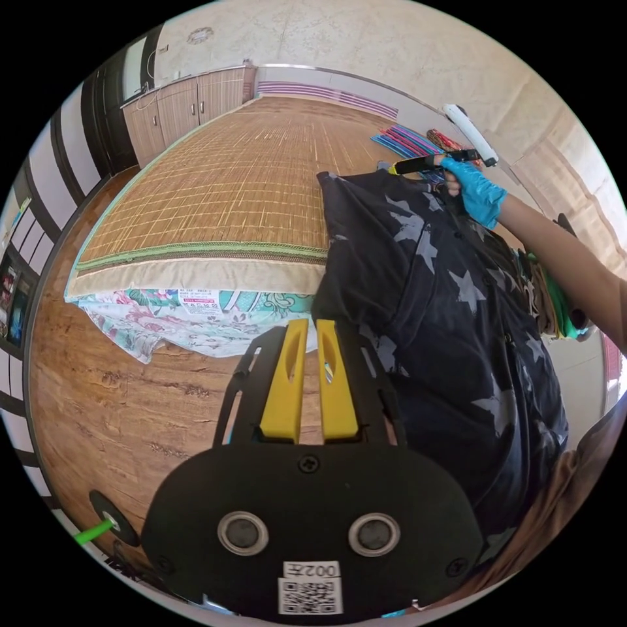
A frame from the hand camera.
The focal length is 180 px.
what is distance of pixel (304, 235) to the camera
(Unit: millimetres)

285 millimetres

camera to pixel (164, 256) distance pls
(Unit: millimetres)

227 millimetres

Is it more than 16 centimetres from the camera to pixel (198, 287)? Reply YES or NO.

YES

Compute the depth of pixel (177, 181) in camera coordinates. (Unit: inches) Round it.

12 inches

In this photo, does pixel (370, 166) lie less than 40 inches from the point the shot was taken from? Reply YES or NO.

YES

